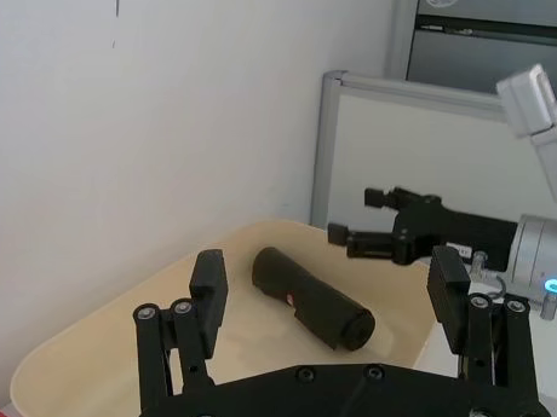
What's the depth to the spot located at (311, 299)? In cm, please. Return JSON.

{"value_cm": 55.2}

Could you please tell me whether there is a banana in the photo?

No, there isn't.

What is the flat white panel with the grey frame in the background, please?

It looks like a whiteboard.

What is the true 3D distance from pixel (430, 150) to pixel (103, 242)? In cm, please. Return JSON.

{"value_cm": 48.6}

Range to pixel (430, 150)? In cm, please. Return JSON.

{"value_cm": 72.1}

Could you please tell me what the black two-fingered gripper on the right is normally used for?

It is normally used for grasping and holding objects.

